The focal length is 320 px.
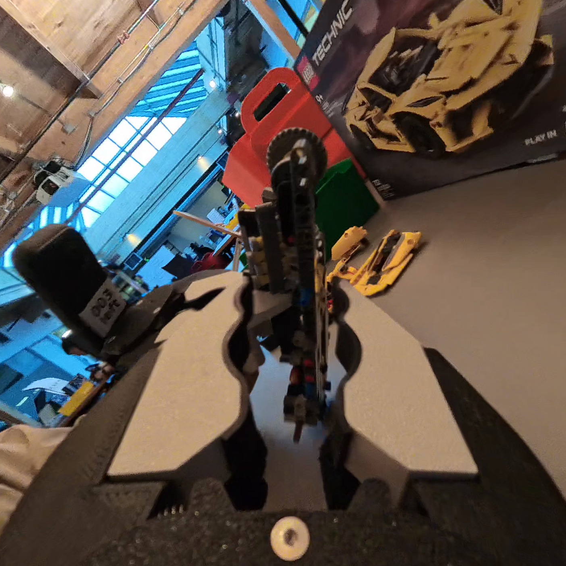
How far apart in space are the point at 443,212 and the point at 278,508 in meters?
0.37

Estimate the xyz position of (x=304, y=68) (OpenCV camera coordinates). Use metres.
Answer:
(0.035, -0.314, 0.524)

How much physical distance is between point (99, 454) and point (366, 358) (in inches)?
2.61

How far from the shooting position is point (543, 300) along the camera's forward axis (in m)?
0.20

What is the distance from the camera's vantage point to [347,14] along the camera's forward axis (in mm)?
392

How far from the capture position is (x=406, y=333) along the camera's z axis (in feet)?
0.32

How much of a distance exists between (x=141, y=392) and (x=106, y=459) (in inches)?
0.70

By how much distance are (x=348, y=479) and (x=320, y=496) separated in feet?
0.09

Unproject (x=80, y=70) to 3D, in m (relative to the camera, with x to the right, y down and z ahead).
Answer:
(-2.269, -2.326, 4.049)

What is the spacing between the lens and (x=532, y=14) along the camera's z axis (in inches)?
10.16

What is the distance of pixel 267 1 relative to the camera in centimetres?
544.3

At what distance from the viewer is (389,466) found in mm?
60

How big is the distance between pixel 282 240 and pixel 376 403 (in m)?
0.10

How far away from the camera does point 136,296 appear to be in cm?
473.3

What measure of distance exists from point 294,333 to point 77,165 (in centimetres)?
566.3

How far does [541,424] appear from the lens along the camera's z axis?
0.15 metres

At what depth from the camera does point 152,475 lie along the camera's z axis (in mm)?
60

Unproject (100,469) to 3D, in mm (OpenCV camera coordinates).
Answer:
(-35, 37, 61)
